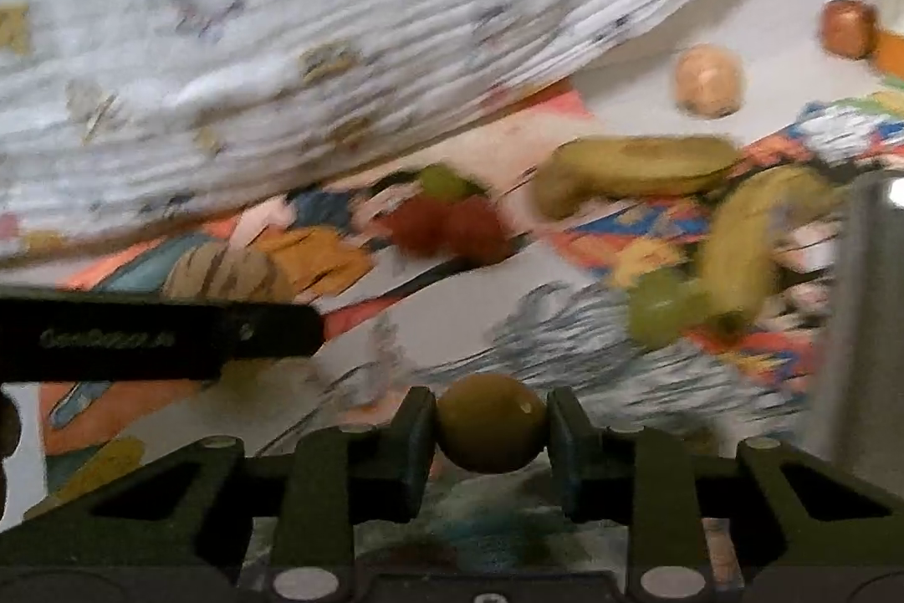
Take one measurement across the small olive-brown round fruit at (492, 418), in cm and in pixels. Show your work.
Real size ≈ 2.1 cm
Edge pixels: (490, 373), (495, 473)
Size in the image = √((495 − 490)² + (473 − 373)²) = 100 px
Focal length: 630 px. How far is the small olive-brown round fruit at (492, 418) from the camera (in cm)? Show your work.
Depth = focal length × real size ÷ size in the image = 630 × 2.1 ÷ 100 = 13.2 cm
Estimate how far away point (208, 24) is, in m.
0.28
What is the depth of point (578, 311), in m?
0.25
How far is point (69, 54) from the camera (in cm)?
25.1
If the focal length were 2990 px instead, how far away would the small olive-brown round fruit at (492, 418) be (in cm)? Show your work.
Depth = focal length × real size ÷ size in the image = 2990 × 2.1 ÷ 100 = 62.8 cm
